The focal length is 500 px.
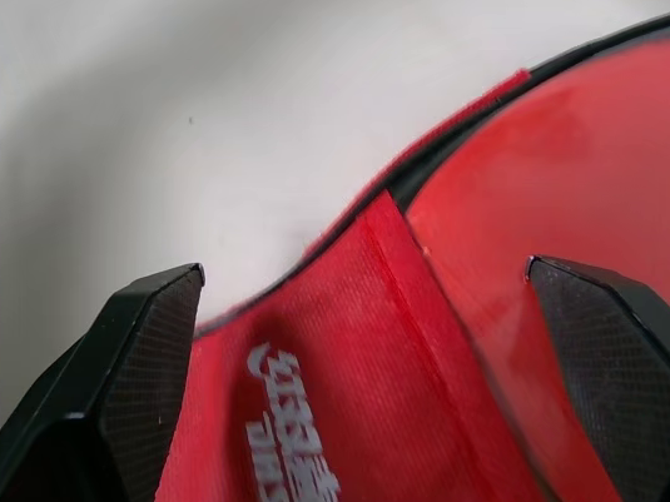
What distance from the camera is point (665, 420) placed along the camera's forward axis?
0.216ft

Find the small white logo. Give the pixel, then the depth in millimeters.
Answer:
(297,436), 100 millimeters

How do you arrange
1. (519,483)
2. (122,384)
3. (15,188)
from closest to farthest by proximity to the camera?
(122,384)
(519,483)
(15,188)

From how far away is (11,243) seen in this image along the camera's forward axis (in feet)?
0.62

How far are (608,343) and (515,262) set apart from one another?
0.03 meters

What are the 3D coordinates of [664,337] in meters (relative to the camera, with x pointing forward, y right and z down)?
(0.067, 0.043, 0.011)

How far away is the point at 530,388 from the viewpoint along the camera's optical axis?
0.10 m

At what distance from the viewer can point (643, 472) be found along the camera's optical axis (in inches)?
2.79

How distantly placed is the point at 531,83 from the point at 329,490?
11.5 centimetres

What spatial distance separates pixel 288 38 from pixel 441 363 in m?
0.16

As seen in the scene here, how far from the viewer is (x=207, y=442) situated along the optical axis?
0.330 feet

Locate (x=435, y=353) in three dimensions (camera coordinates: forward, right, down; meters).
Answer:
(0.101, 0.020, 0.021)

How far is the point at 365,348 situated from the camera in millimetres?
103

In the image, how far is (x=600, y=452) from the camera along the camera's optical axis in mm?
81

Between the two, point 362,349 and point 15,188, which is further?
point 15,188

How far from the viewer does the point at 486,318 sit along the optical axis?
0.344 ft

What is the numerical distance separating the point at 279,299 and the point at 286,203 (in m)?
0.06

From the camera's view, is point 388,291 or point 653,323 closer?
point 653,323
